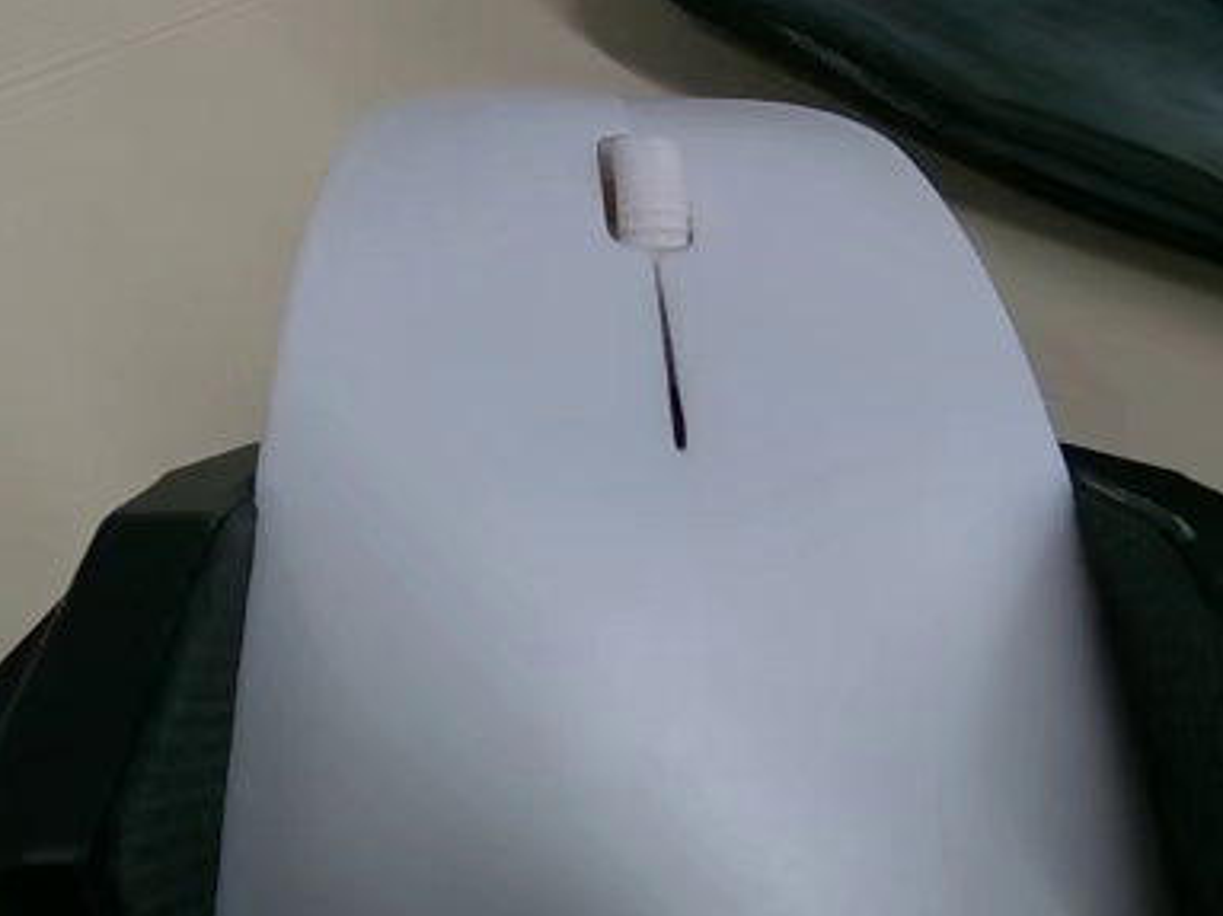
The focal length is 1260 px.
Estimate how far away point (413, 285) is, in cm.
9.2
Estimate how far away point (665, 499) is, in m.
0.080
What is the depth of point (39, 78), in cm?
25.3
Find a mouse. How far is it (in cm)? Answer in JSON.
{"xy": [684, 777], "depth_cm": 7.0}
